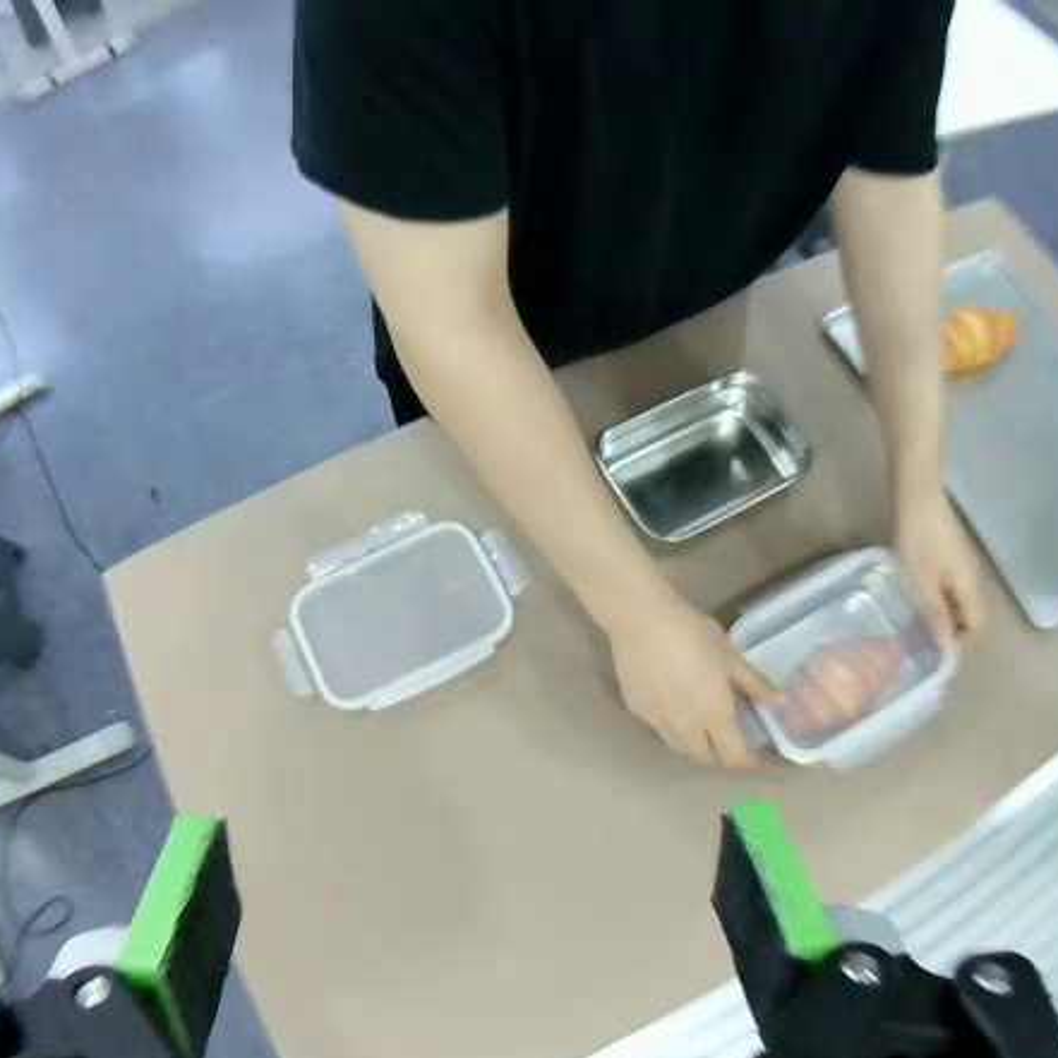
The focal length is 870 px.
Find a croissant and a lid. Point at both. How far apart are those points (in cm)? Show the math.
Croissant: at (975, 334), depth ~ 81.1 cm
Lid: at (406, 605), depth ~ 78.5 cm
Offset in the image plane ~ 67.1 cm
Depth offset = 81.1 - 78.5 = 2.6 cm
Total distance = sqrt(offset in the image plane**2 + depth offset**2) = sqrt(67.1**2 + 2.6**2) = 67.2 cm
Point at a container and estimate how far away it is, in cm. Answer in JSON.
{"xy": [708, 454], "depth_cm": 82.8}
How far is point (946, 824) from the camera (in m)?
0.681
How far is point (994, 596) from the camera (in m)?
0.754
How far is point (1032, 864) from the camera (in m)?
0.778
